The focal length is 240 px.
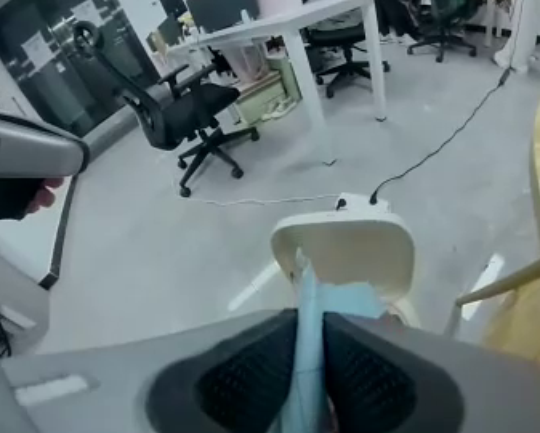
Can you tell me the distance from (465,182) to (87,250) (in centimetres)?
247.3

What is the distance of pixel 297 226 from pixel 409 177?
95.5 cm

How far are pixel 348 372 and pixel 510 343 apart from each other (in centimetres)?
53.1

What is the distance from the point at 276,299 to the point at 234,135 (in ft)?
3.917

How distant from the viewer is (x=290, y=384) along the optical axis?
0.100m

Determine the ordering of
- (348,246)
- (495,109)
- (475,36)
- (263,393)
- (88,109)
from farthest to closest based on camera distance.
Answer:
(88,109) > (475,36) > (495,109) > (348,246) > (263,393)

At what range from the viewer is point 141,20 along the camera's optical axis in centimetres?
282.0

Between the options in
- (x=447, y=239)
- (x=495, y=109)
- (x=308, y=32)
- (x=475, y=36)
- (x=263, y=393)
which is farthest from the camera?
(x=475, y=36)

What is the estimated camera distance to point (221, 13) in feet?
3.207

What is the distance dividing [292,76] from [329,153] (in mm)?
969

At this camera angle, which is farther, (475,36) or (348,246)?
(475,36)

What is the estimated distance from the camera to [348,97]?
163.8 cm

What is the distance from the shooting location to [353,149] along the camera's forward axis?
4.098 ft

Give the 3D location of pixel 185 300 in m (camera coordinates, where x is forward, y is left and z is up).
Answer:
(1.098, 0.397, -0.389)

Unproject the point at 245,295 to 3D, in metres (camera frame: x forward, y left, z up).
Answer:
(0.993, 0.103, -0.327)

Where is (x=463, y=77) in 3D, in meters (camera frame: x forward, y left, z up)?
(1.298, -1.448, 1.047)

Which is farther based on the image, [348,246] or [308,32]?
[308,32]

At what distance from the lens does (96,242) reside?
67.95 inches

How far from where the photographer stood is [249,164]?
1538mm

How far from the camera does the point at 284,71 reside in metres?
1.728

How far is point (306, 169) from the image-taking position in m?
1.297

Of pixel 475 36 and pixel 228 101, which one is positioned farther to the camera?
pixel 475 36

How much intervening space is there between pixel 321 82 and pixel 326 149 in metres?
1.157
